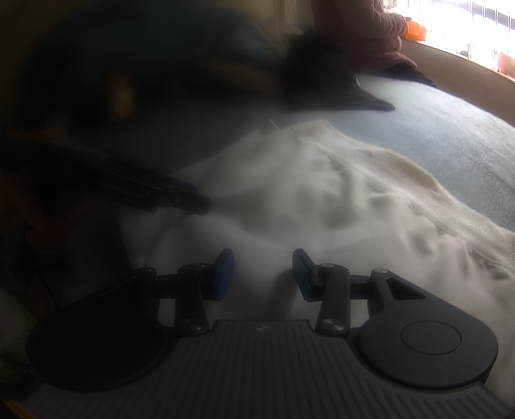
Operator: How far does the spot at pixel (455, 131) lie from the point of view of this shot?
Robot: 14.9 inches
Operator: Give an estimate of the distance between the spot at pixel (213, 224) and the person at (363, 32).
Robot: 31.9 inches
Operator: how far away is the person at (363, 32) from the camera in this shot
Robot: 24.1 inches
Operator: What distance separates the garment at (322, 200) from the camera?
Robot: 9.2 inches
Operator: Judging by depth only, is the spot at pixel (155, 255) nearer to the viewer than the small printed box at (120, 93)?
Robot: yes
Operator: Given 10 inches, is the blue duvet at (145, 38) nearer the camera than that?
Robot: no
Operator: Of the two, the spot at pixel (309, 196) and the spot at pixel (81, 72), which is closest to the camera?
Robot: the spot at pixel (309, 196)
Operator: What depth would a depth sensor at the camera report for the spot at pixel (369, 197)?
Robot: 9.1 inches
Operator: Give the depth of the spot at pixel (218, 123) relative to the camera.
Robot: 17.1 inches
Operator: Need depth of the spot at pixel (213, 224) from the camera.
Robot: 8.1 inches
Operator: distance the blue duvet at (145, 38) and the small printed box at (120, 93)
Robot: 8.3 inches
